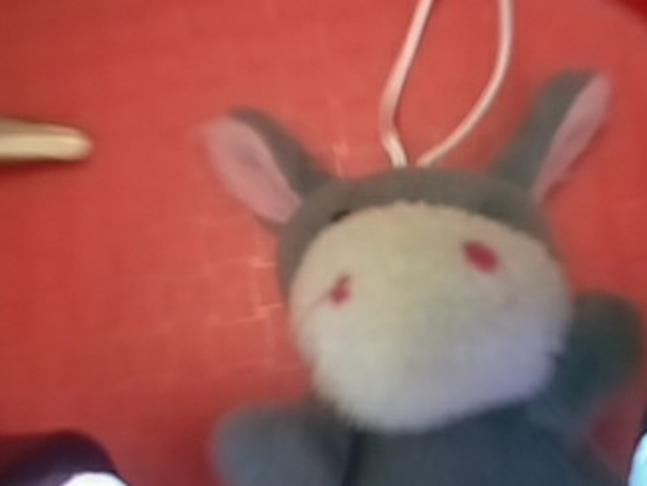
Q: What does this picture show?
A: A gray plush animal with pink inner ears, a pale muzzle and a white cord loop lies on a red surface, with part of a tan object at the left edge.
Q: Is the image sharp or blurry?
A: The image is rather blurry, with soft edges and little fine detail.
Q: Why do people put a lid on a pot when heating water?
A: A lid keeps the heat in, so the water boils faster.
Q: Which is closest to the camera between the gray animal near (436, 410) and pixel (184, 434)?
A: The gray animal near (436, 410)
